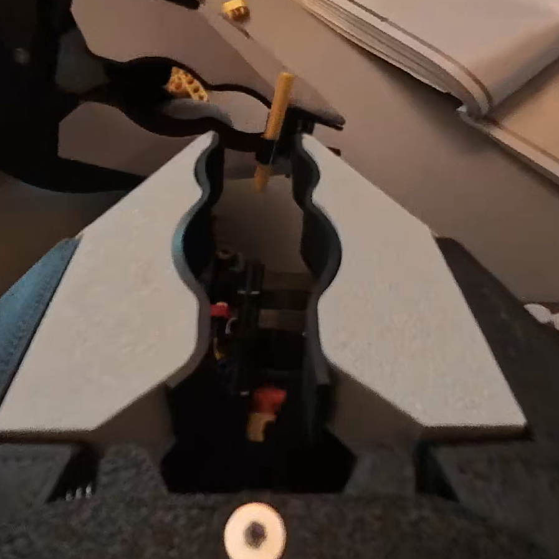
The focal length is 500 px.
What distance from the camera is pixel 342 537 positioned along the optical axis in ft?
0.181

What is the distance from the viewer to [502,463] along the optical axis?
0.065 meters

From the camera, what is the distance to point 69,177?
181 mm

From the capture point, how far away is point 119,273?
0.286 feet

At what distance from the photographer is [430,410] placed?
7.0 cm
